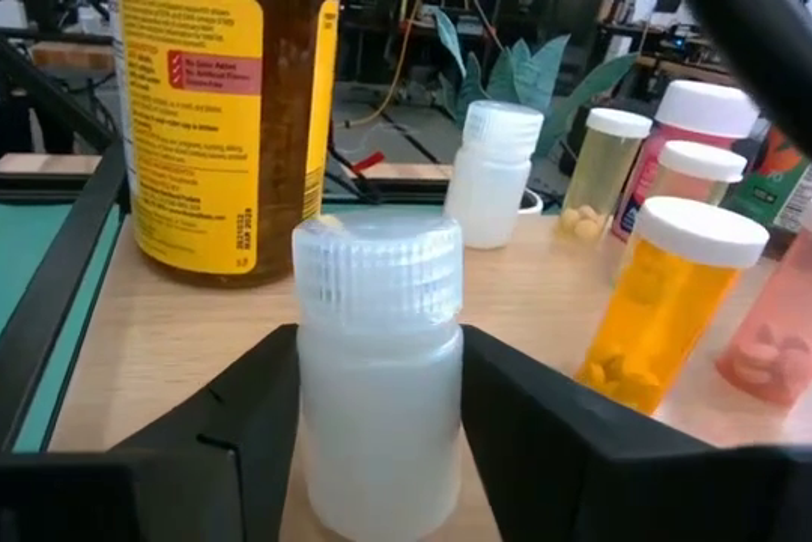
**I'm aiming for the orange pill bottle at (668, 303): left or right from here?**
right

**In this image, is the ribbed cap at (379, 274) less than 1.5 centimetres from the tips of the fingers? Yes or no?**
no

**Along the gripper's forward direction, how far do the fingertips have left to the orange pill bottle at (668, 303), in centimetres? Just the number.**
1.5

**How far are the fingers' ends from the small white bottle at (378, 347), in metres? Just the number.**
0.025

